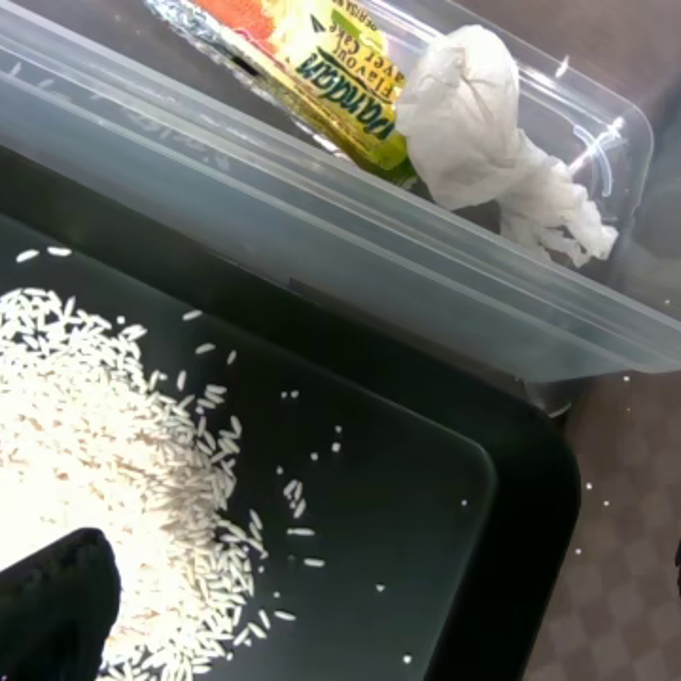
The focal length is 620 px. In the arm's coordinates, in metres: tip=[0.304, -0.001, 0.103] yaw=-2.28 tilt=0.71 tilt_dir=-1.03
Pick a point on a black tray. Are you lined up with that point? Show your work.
Black tray: pixel (447, 443)
Spot straight below the gripper: (303, 512)
Offset right in the image: about 0.049 m
Offset up in the image: about 0.023 m
Image right, in the arm's axes = (cos(yaw), sin(yaw)) = (cos(-2.28), sin(-2.28)) = (-0.651, -0.759)
Image up, in the arm's axes = (-sin(yaw), cos(yaw)) = (0.759, -0.651)
Move = offset right * image right + offset up * image up = 0.049 * (-0.651, -0.759) + 0.023 * (0.759, -0.651) = (-0.014, -0.052) m
Goal = tip + move = (0.304, -0.001) + (-0.014, -0.052) = (0.290, -0.053) m
Distance to move = sqrt((-0.014)^2 + (-0.052)^2) = 0.054 m
Lined up (within 0.02 m)? 0.054 >= 0.02, so no
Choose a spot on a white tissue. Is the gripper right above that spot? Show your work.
White tissue: pixel (479, 163)
Spot straight below the gripper: (303, 512)
Offset right in the image: about 0.042 m
Offset up in the image: about 0.105 m
Image right, in the arm's axes = (cos(yaw), sin(yaw)) = (cos(-2.28), sin(-2.28)) = (-0.651, -0.759)
Image up, in the arm's axes = (-sin(yaw), cos(yaw)) = (0.759, -0.651)
Move = offset right * image right + offset up * image up = 0.042 * (-0.651, -0.759) + 0.105 * (0.759, -0.651) = (0.052, -0.100) m
Goal = tip + move = (0.304, -0.001) + (0.052, -0.100) = (0.356, -0.101) m
Distance to move = sqrt(0.052^2 + (-0.100)^2) = 0.113 m
Lined up (within 0.02 m)? 0.113 >= 0.02, so no
